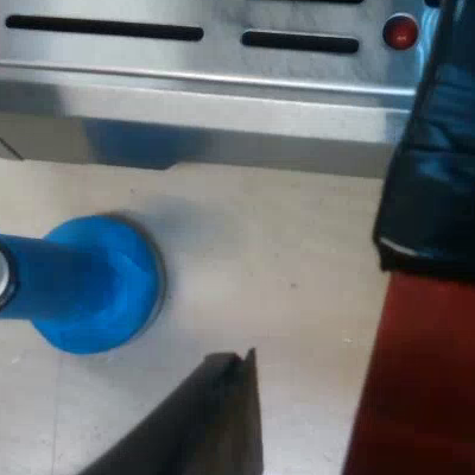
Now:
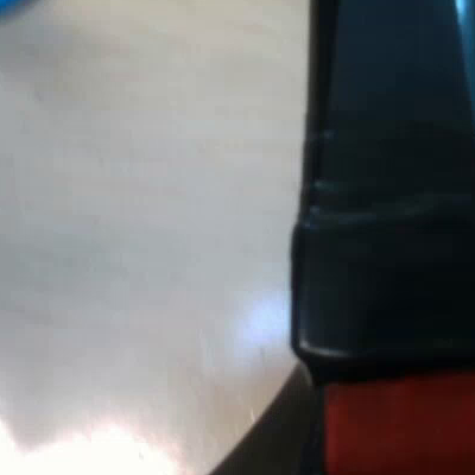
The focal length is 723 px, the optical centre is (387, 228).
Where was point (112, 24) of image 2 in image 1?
[227, 332]
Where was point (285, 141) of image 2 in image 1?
hidden
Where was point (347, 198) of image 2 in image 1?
moved
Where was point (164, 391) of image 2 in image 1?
out of view
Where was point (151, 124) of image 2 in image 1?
[274, 431]
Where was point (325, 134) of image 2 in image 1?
moved
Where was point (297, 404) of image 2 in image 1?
on the gripper
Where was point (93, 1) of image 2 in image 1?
[207, 312]
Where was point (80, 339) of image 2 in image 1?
out of view
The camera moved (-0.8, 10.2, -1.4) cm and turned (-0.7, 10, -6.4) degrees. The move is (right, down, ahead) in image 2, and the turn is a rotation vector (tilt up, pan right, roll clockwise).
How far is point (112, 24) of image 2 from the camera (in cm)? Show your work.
Match in image 1: (227, 332)
Lens distortion: small
With the camera's turn undone = (227, 332) rotated by (0.7, -10, 6.4) degrees = (77, 302)
Parallax in y = 302 − 24 = 278 px
Pixels from centre = 302 − 228 = 74 px
Depth = (focal length × move down − pixels from centre × move ahead) / parallax = (723 × 10.2 − 74 × (-1.4)) / 278 = (7374.6 − (-103.6)) / 278 = 7478.2 / 278 = 26.9 cm
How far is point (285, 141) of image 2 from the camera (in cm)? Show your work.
Match in image 1: hidden, so can't triangulate
Estimated depth ≈ 27.1 cm
